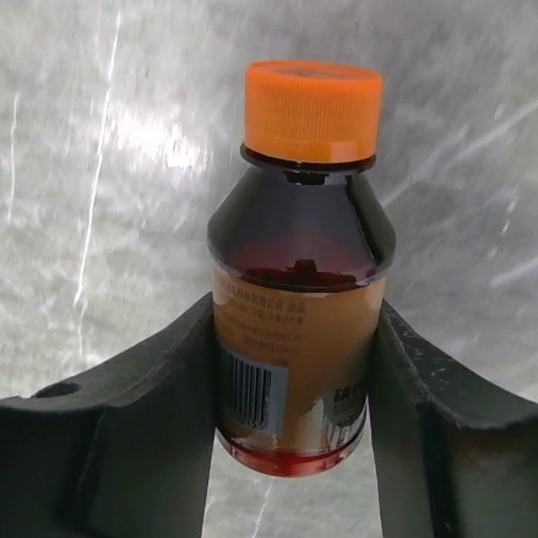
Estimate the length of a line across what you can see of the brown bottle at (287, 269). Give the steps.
Real size ≈ 3.8 cm
Endpoints: (212, 269), (386, 269)
Apparent size = 386 − 212 = 174 px
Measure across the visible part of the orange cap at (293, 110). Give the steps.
Real size ≈ 2.7 cm
Endpoints: (245, 109), (379, 114)
Apparent size = √((379 − 245)² + (114 − 109)²) = 134 px
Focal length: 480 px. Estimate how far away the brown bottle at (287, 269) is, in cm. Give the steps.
Depth = focal length × real size / apparent size = 480 × 3.8 / 174 = 10.5 cm
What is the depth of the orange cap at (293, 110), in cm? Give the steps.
Depth = focal length × real size / apparent size = 480 × 2.7 / 134 = 9.7 cm
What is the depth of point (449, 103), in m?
0.125
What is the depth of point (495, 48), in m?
0.119
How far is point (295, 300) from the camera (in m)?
0.099
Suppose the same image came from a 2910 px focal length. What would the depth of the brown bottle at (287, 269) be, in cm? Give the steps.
Depth = focal length × real size / apparent size = 2910 × 3.8 / 174 = 63.6 cm
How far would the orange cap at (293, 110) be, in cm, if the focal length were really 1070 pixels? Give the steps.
Depth = focal length × real size / apparent size = 1070 × 2.7 / 134 = 21.6 cm
